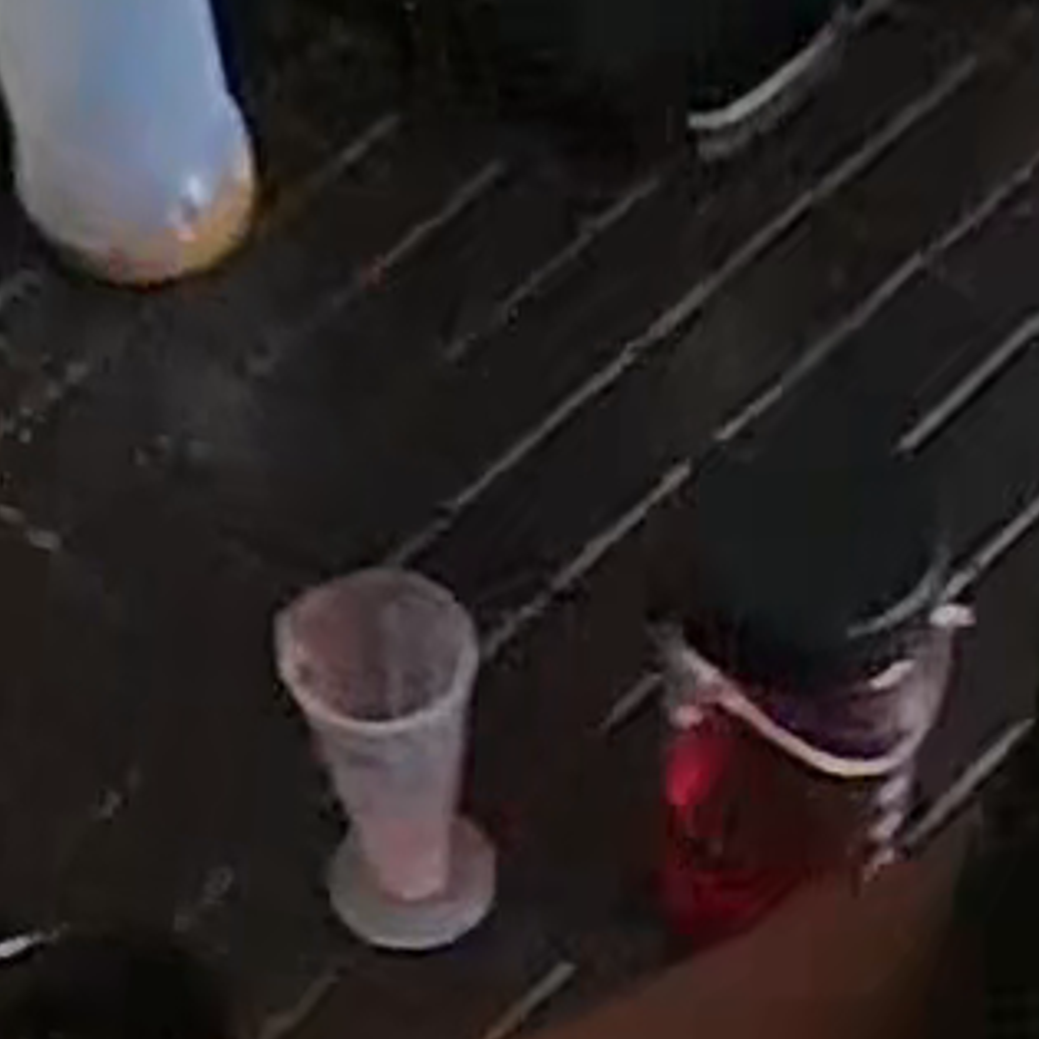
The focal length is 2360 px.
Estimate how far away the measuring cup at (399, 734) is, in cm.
71.0
